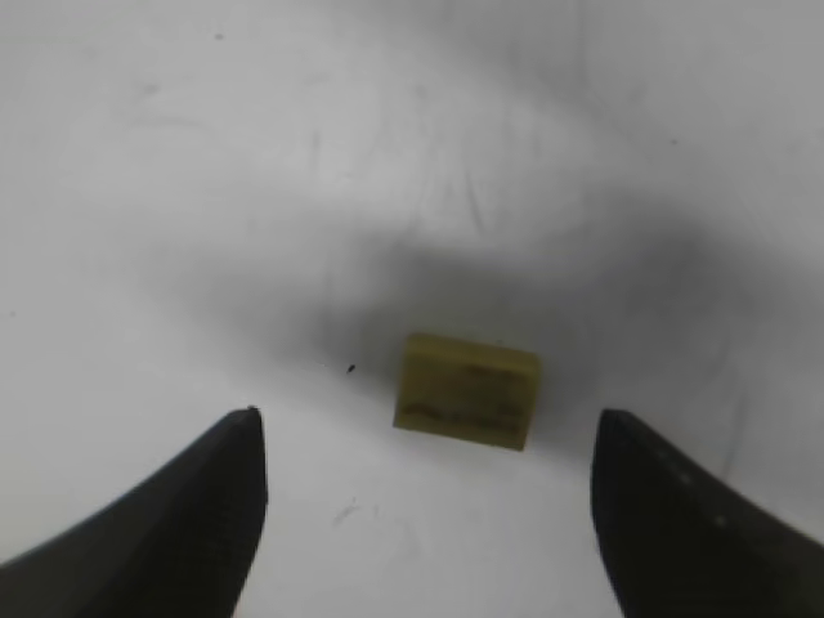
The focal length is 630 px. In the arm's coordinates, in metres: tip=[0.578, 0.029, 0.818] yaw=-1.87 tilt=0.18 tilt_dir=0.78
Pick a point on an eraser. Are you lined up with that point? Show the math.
Eraser: pixel (466, 390)
Spot straight below the gripper: (443, 407)
Gap right in the picture ≈ 0.005 m
Gap up in the picture ≈ 0.004 m
Picture right, in the arm's axes = (cos(yaw), sin(yaw)) = (cos(-1.87), sin(-1.87)) = (-0.295, -0.956)
Picture up, in the arm's axes = (-sin(yaw), cos(yaw)) = (0.956, -0.295)
Move = gap right · picture right + gap up · picture up = 0.005 · (-0.295, -0.956) + 0.004 · (0.956, -0.295) = (0.002, -0.006) m
Target = tip + move = (0.578, 0.029) + (0.002, -0.006) = (0.580, 0.023) m
Distance to move = √(0.002² + (-0.006)²) = 0.006 m
Lined up (within 0.02 m)? 0.006 < 0.02, so yes
